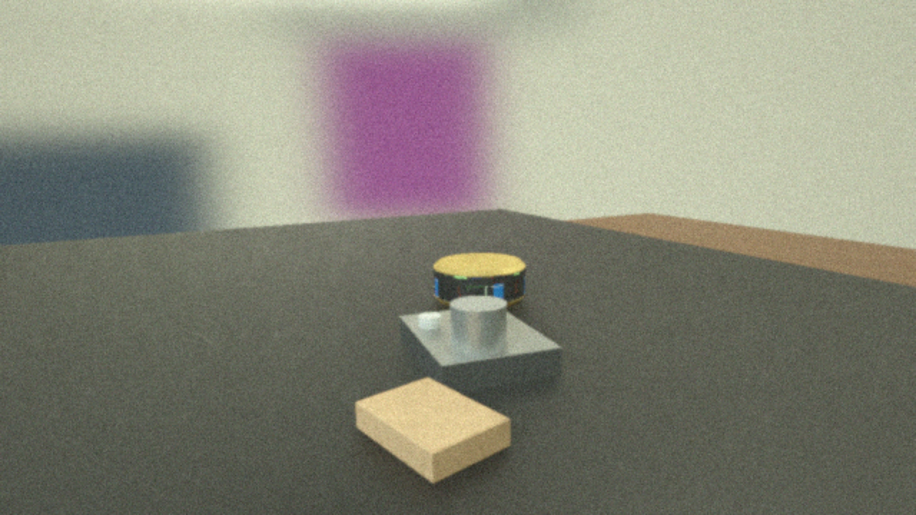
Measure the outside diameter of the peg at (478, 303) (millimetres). 35 millimetres
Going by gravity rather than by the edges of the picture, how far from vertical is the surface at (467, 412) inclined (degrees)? 90°
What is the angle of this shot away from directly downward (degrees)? 79°
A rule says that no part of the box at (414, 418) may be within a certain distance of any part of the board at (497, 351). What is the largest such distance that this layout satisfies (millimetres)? 11 millimetres
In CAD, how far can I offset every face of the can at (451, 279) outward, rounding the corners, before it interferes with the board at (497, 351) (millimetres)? 46 millimetres
